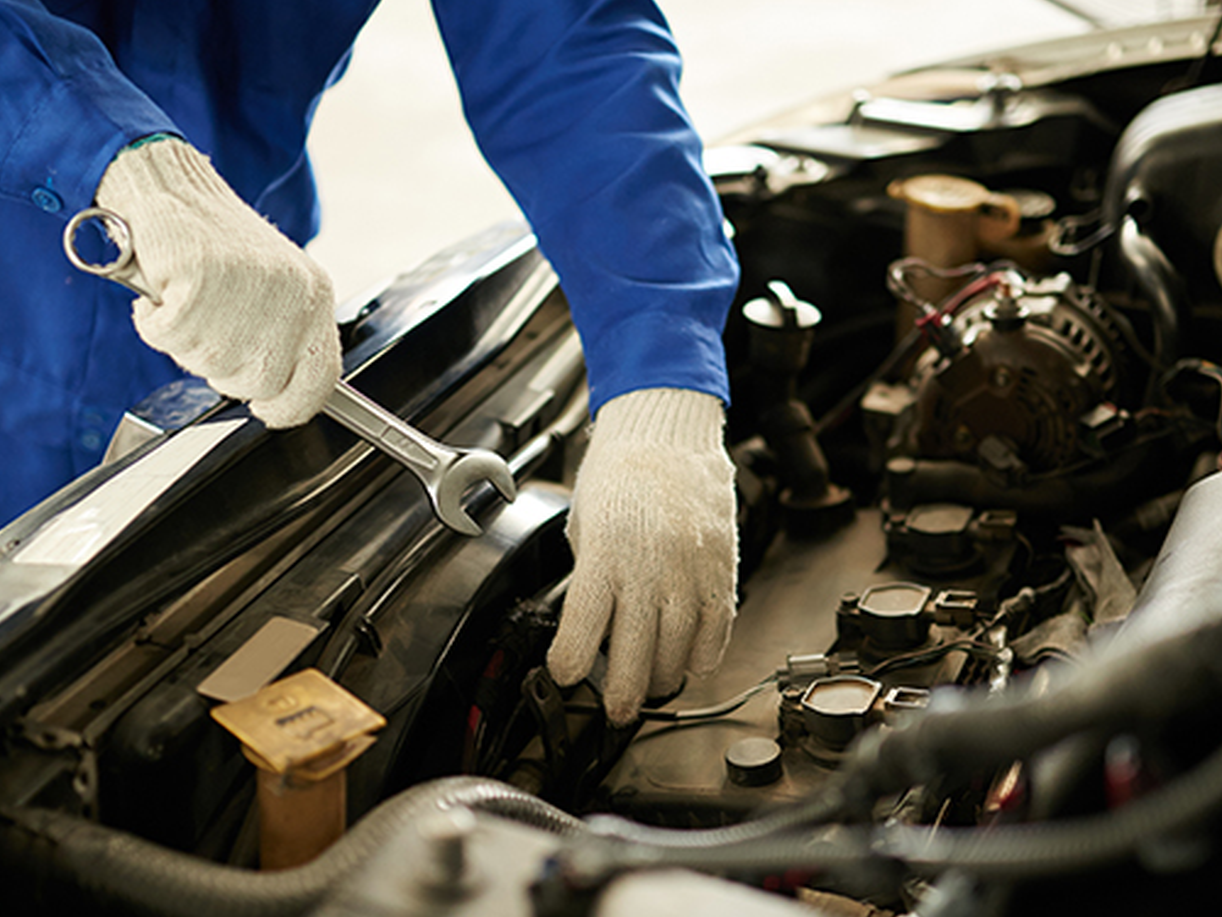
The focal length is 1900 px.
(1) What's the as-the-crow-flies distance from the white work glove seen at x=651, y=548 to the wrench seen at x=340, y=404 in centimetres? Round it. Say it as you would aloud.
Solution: Sixteen centimetres
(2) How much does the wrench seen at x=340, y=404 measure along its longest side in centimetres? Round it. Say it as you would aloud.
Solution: Twenty-four centimetres
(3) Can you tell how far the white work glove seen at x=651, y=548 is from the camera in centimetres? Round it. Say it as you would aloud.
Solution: Eighty-nine centimetres
